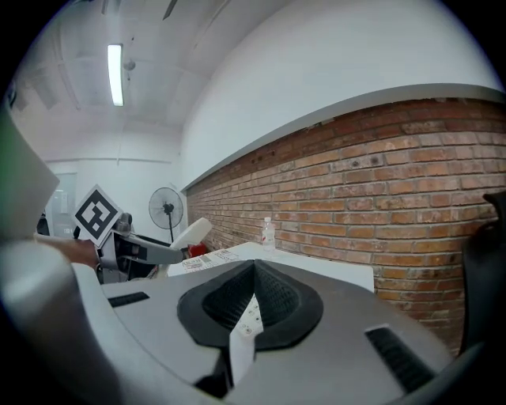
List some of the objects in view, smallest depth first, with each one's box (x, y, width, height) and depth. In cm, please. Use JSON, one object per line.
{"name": "white printed paper", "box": [183, 255, 36, 18], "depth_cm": 51.2}
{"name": "clear plastic bottle", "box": [262, 217, 13, 37], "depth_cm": 58.7}
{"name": "white printed paper", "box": [213, 249, 26, 14], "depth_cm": 59.1}
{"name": "red object", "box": [188, 242, 19, 16], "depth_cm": 145.2}
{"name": "black standing fan", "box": [149, 187, 34, 55], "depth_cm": 202.7}

